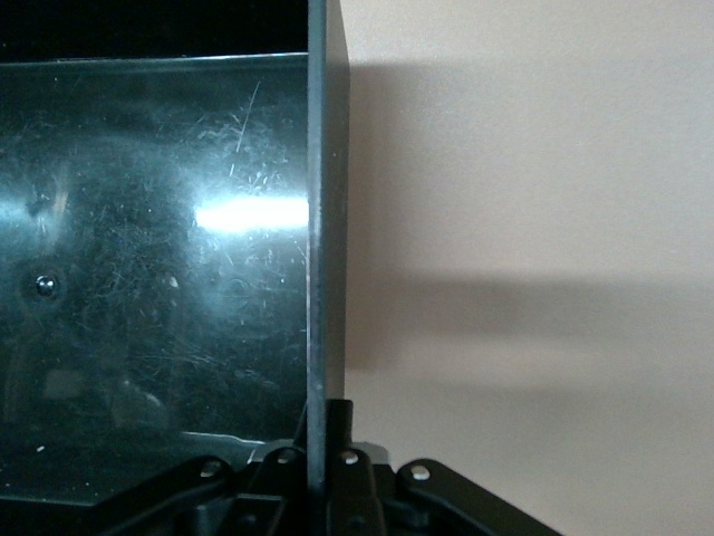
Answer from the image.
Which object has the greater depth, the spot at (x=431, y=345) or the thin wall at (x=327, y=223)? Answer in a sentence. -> Of the spot at (x=431, y=345) and the thin wall at (x=327, y=223), the camera is farther from the spot at (x=431, y=345).
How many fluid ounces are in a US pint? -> 16 fluid ounces
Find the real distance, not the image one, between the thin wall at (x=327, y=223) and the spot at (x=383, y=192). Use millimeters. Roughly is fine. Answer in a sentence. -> The distance separating the thin wall at (x=327, y=223) and the spot at (x=383, y=192) is roughly 127 millimeters.
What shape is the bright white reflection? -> It is a horizontal elongated strip.
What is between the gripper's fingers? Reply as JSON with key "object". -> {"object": "side wall of a black box"}
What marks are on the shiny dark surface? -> It is covered in fine scratches and scuffs.
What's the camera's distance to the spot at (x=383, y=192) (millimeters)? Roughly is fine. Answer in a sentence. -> Relative to the camera, the spot at (x=383, y=192) sits at a depth of 233 millimeters.
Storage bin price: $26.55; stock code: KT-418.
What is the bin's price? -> $26.55
